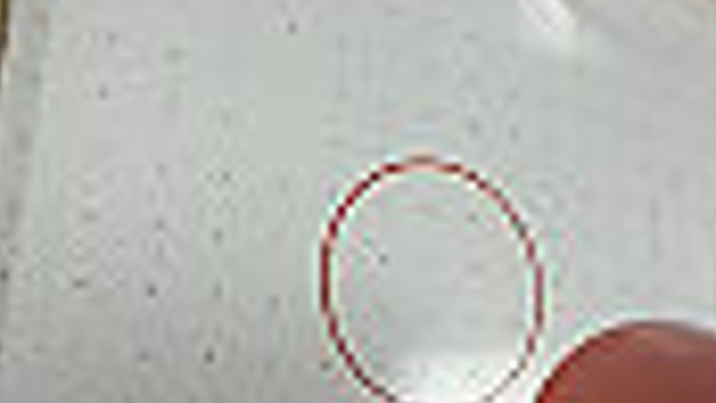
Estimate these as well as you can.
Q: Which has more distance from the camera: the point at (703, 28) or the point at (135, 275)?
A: point at (703, 28)
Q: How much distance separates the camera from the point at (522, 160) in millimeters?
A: 406
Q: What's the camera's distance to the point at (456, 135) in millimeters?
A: 390
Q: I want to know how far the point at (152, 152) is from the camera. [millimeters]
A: 318
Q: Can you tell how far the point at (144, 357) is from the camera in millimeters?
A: 298
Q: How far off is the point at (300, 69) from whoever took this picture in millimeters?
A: 357
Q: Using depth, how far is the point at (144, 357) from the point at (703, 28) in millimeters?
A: 423
